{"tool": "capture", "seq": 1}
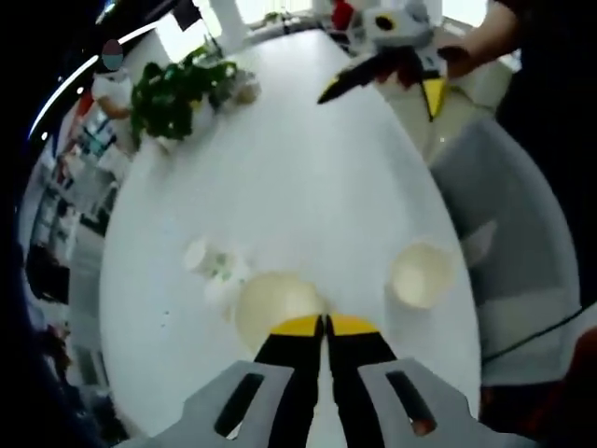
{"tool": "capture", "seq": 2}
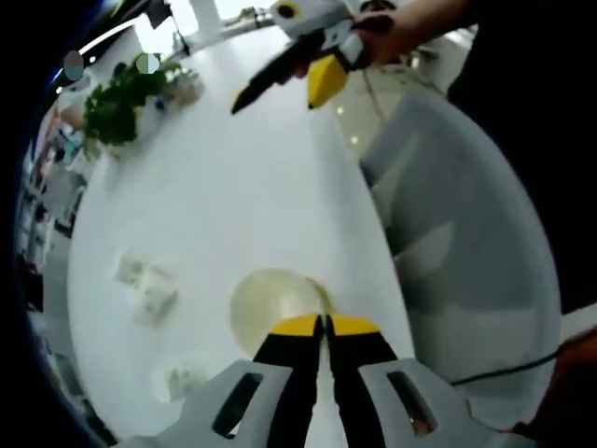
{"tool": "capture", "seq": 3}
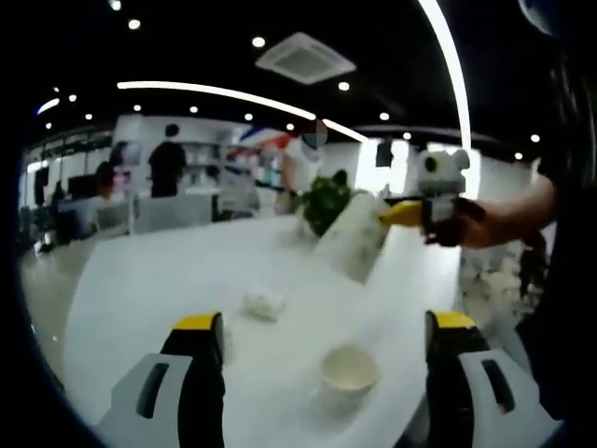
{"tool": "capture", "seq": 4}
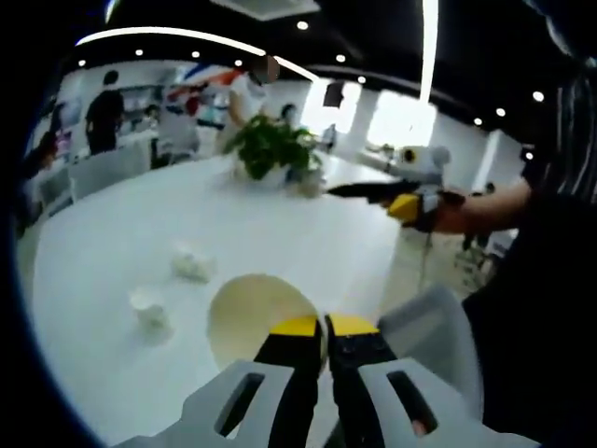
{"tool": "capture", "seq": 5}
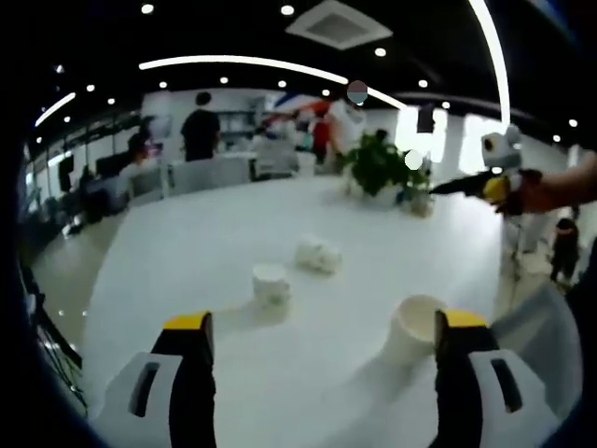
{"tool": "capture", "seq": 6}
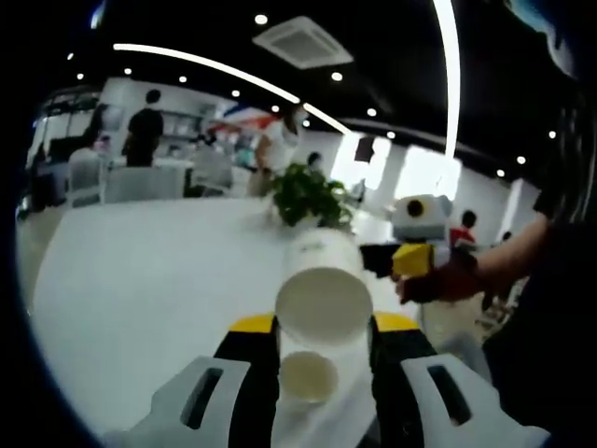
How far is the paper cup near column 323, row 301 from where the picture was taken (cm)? Around 10.8 cm
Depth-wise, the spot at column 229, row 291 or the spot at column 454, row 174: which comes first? The spot at column 229, row 291
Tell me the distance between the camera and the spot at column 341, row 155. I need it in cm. Around 552.5 cm
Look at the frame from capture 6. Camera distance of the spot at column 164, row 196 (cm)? Around 83.8 cm
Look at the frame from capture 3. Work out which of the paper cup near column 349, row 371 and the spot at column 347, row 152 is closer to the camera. The paper cup near column 349, row 371
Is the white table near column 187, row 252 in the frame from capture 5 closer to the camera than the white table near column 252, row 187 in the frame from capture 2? No
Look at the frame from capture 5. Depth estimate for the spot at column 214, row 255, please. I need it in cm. Around 42.9 cm
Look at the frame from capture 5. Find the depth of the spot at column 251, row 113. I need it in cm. Around 413.2 cm
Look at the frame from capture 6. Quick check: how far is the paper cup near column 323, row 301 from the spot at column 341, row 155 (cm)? Around 588.6 cm
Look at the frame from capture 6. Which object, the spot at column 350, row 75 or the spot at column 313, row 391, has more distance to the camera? The spot at column 350, row 75
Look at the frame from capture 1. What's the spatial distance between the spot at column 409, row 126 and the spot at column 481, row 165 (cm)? Around 148.5 cm
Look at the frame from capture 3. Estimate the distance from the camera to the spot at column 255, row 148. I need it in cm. Around 505.0 cm
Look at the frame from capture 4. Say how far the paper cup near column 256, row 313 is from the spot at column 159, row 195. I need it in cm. Around 77.9 cm
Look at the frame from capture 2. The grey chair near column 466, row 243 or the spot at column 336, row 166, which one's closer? The grey chair near column 466, row 243
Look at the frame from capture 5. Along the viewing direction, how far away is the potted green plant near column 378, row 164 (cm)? Around 70.9 cm
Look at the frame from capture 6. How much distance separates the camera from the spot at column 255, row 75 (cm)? Around 294.0 cm
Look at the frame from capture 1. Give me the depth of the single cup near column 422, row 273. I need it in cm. Around 18.6 cm
